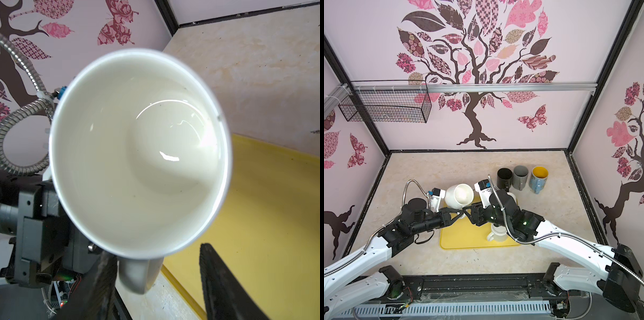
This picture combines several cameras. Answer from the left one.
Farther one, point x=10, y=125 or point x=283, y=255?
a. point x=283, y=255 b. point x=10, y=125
a. point x=283, y=255
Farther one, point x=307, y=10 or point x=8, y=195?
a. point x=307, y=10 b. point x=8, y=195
a. point x=307, y=10
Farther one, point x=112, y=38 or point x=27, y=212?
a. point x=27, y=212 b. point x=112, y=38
b. point x=112, y=38
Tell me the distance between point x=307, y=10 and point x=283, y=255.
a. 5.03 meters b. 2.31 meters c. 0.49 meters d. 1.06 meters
c. 0.49 meters
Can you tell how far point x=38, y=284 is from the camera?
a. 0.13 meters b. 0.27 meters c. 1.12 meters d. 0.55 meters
a. 0.13 meters
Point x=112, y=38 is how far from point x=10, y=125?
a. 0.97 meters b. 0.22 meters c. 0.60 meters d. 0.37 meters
c. 0.60 meters
